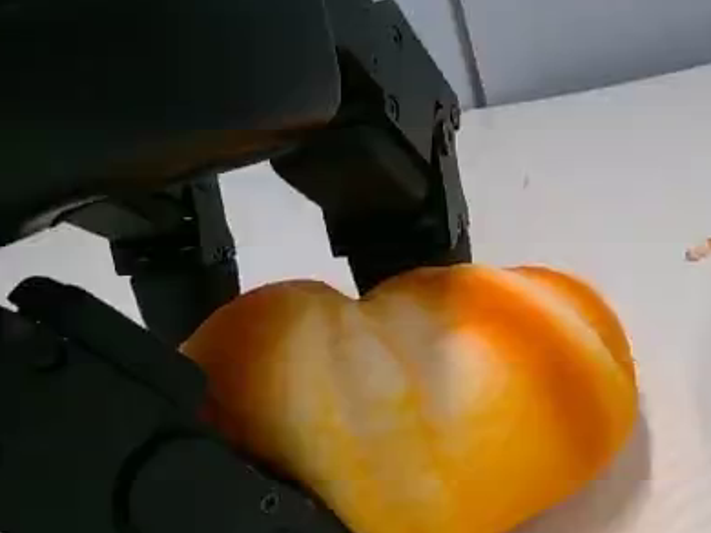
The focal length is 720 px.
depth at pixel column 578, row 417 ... 0.127 meters
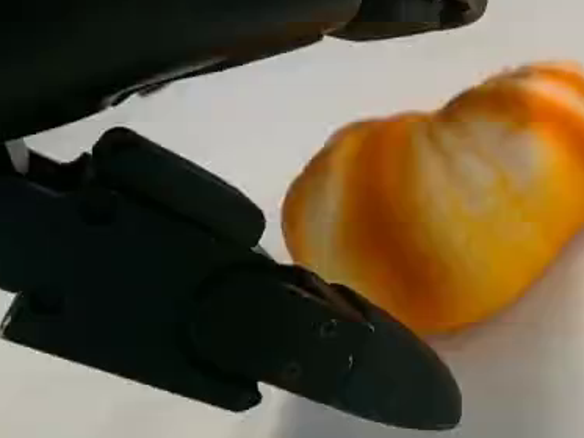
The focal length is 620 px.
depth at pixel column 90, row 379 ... 0.270 meters
